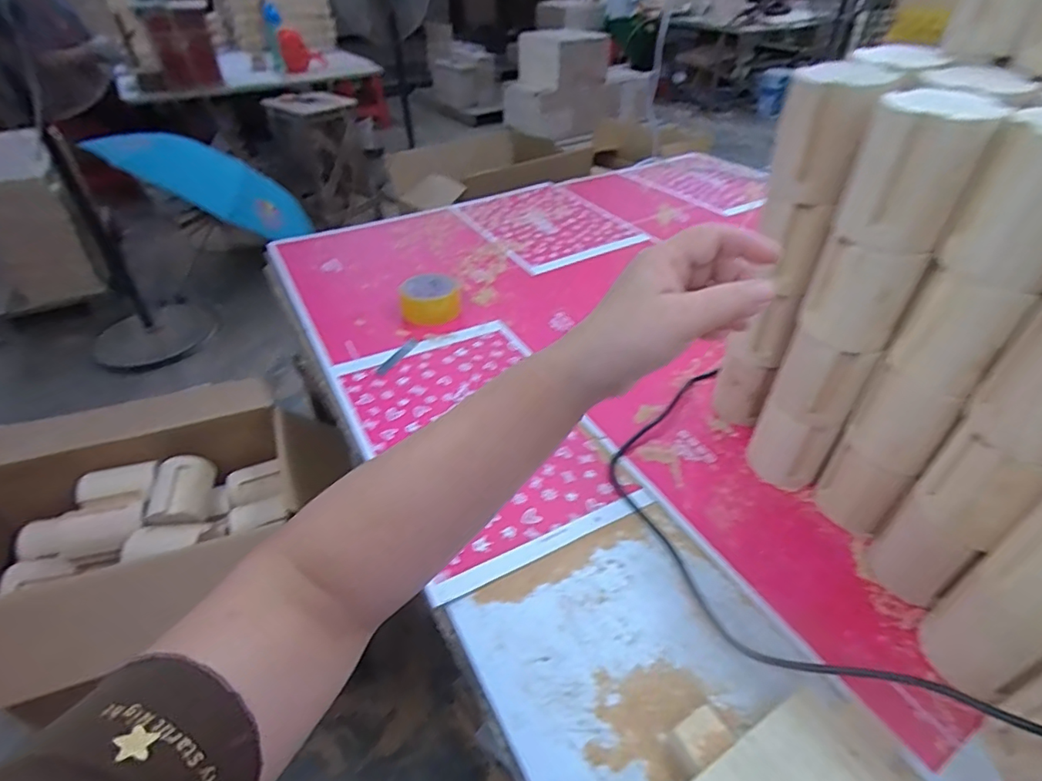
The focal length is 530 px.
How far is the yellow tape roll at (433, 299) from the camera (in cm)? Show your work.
Edges: (399, 299), (461, 299)
Actual span ≈ 10.4 cm
Apparent span = 461 - 399 = 62 px
Depth = focal length × actual span / apparent span = 530 × 10.4 / 62 = 88.9 cm
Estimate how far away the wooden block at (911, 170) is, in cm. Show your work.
Edges: (950, 90), (887, 250)
Actual span ≈ 13.2 cm
Apparent span = √((950 - 887)² + (250 - 90)²) = 172 px
Depth = focal length × actual span / apparent span = 530 × 13.2 / 172 = 40.7 cm
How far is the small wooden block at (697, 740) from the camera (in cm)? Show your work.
Edges: (674, 760), (723, 720)
Actual span ≈ 4.8 cm
Apparent span = √((723 - 674)² + (760 - 720)²) = 63 px
Depth = focal length × actual span / apparent span = 530 × 4.8 / 63 = 40.4 cm
